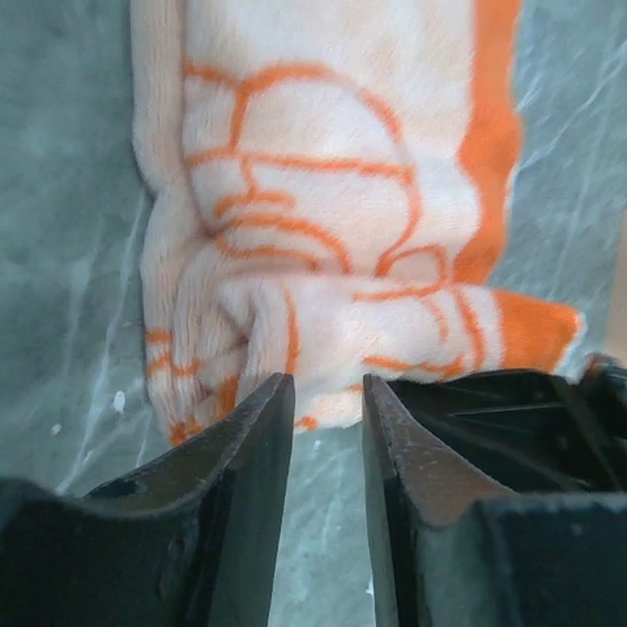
(1) What is the Euclidean distance from the gripper fingertips to the towel near (328, 129)?
Options: 1.0 centimeters | 2.0 centimeters | 4.2 centimeters | 8.7 centimeters
Solution: 8.7 centimeters
